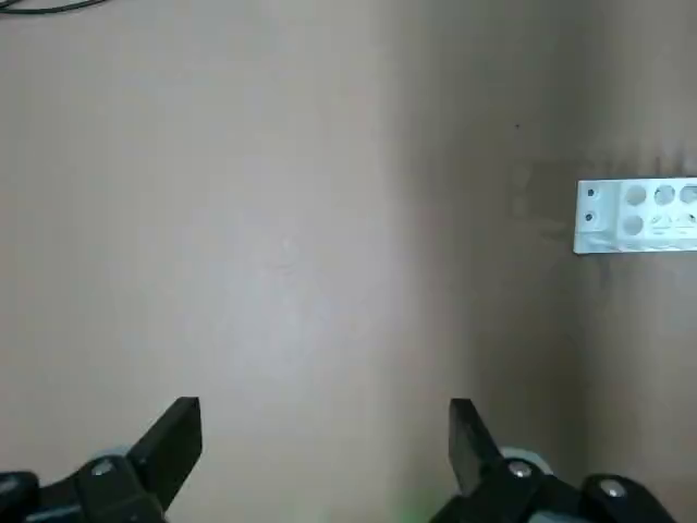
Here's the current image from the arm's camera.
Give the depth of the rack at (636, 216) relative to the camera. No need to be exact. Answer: It's roughly 0.56 m from the lens.
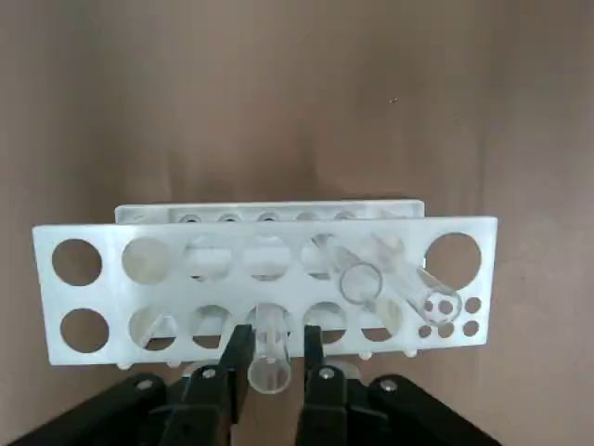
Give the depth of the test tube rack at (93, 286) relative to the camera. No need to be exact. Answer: It's roughly 0.17 m from the lens.
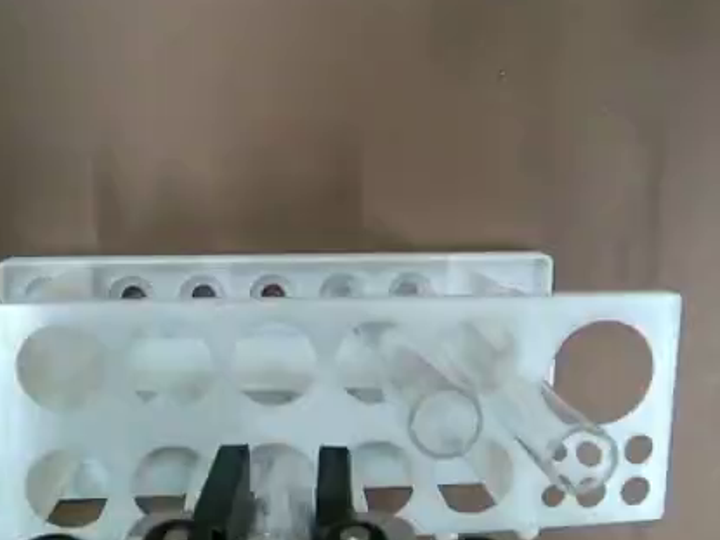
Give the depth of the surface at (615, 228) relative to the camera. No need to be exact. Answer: It's roughly 0.28 m from the lens.
